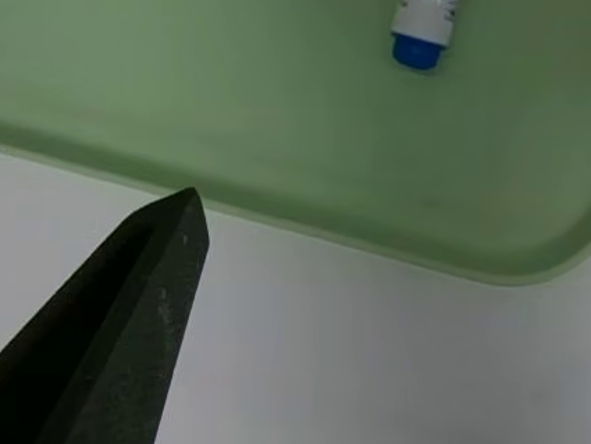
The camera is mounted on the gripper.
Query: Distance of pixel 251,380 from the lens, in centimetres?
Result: 29.9 centimetres
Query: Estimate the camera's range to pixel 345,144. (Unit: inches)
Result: 10.8 inches
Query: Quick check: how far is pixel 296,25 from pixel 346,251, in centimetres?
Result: 6.9 centimetres
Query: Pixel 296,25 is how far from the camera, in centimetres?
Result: 27.6 centimetres
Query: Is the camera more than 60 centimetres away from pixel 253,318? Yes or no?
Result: no
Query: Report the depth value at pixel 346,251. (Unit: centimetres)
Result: 28.1 centimetres
